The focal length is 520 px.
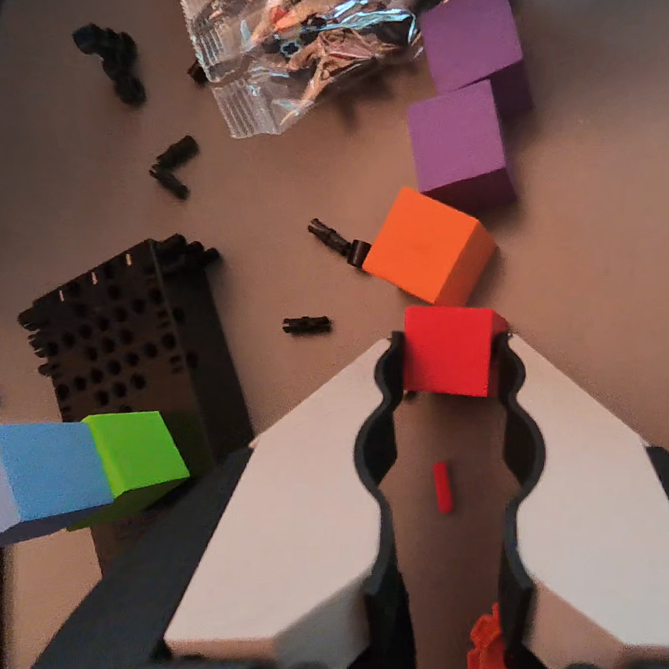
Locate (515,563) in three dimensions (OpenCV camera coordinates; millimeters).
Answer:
(25, 32, 66)

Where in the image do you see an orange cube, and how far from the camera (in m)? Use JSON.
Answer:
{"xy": [427, 245], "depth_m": 0.148}

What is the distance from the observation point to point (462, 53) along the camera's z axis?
0.490ft

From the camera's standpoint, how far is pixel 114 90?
247mm

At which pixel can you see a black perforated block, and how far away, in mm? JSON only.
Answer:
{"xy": [122, 341], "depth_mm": 200}

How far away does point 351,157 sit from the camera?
0.630 feet

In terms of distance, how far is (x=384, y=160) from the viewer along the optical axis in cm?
18.6

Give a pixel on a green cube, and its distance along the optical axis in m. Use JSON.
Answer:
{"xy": [133, 451], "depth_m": 0.170}

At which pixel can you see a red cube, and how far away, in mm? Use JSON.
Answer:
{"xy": [444, 355], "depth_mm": 141}

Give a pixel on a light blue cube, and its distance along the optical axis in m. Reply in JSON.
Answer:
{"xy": [6, 489], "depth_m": 0.140}

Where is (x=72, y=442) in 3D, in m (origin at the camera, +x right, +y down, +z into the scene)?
(-0.067, 0.031, 0.158)

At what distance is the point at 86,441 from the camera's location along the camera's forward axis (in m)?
0.162

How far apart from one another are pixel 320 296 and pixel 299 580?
0.130 meters

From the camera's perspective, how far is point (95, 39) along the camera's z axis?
0.738 feet

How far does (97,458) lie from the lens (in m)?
0.162

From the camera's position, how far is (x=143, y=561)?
0.078 m
